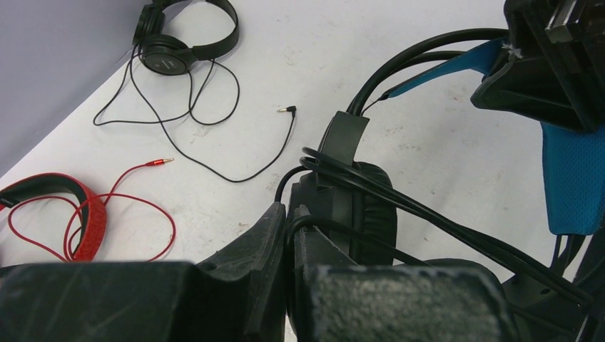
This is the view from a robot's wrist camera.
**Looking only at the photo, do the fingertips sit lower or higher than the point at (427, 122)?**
lower

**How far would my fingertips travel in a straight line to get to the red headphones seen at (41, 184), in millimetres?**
438 mm

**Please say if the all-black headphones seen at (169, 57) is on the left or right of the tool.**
left

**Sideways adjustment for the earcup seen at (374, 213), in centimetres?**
4.7 cm right

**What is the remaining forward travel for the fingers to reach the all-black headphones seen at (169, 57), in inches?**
13.3 in

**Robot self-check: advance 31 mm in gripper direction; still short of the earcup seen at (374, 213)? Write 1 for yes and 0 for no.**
0

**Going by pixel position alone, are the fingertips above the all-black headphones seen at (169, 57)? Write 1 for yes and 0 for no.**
0

